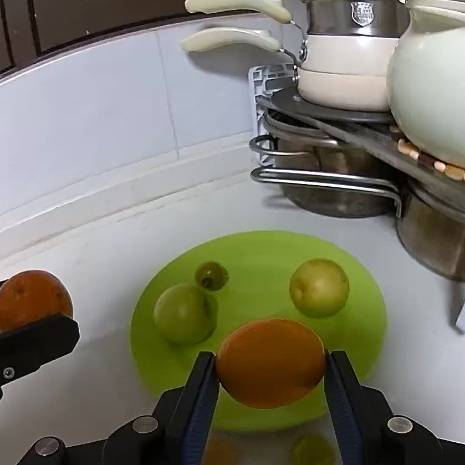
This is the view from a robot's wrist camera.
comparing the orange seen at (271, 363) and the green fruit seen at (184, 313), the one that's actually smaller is the orange.
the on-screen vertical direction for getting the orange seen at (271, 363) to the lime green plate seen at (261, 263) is up
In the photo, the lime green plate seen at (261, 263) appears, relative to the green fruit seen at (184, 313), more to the right.
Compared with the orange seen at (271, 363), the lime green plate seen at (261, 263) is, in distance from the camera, farther.
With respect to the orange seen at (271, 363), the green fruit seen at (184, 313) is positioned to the left in the frame.
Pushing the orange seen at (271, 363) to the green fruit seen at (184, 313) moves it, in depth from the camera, farther
